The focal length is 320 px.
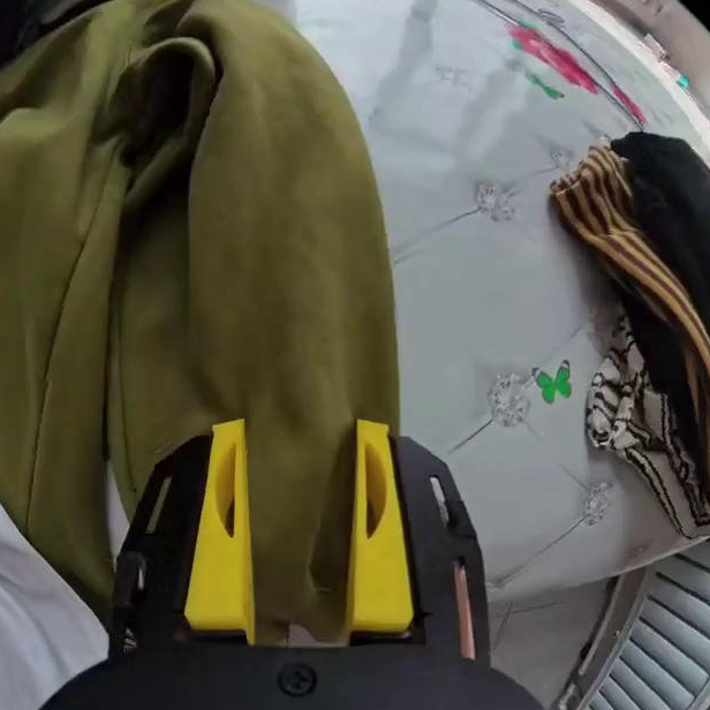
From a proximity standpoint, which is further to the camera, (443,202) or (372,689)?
(443,202)

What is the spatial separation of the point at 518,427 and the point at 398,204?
183 mm

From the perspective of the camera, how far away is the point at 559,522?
221 mm

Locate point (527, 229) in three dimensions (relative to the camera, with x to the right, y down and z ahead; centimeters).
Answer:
(14.8, -10.9, 25.4)

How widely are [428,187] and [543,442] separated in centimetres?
21.2

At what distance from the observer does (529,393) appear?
0.752 ft

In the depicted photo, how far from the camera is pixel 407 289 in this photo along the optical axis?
225 mm

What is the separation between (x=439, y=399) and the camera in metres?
0.21

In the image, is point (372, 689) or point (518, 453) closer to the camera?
point (372, 689)

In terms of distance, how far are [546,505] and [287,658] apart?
25.6cm

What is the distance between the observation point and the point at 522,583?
0.21 meters

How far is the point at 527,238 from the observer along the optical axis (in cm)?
25.2

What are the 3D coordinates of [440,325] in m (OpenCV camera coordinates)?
(0.059, -0.021, 0.224)

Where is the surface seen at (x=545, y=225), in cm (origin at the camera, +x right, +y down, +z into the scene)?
(17.1, -12.0, 25.9)

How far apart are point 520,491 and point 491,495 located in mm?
27

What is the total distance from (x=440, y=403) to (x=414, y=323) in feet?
0.18

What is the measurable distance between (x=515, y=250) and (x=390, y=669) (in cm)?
27.9

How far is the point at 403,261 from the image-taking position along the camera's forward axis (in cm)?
22.8

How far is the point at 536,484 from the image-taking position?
220 millimetres

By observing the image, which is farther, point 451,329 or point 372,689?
point 451,329

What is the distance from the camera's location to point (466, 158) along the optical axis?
10.11 inches
